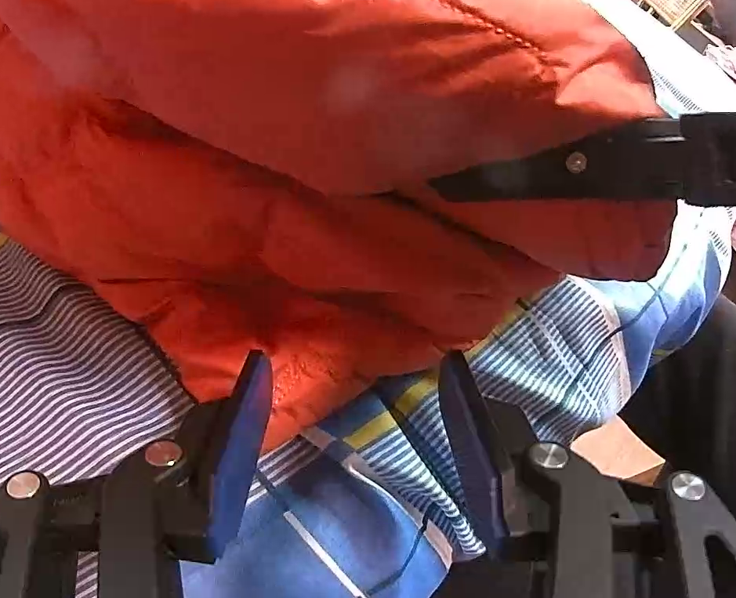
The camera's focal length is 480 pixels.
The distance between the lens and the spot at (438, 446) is 15.5 centimeters.
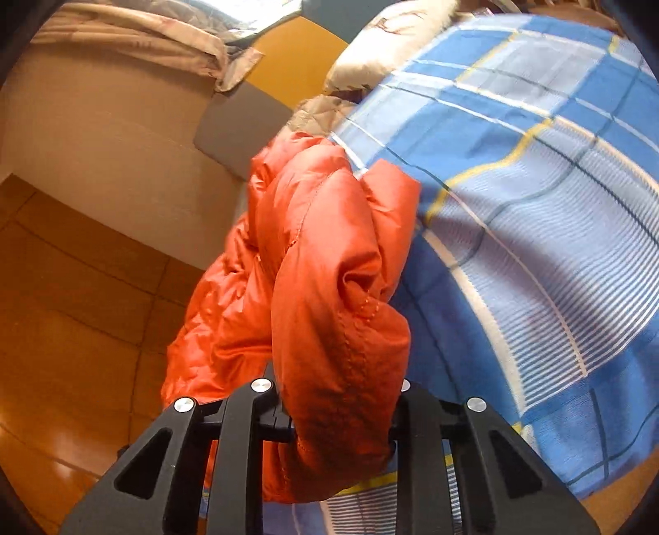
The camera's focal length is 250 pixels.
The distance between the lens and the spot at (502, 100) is 15.9 centimeters.
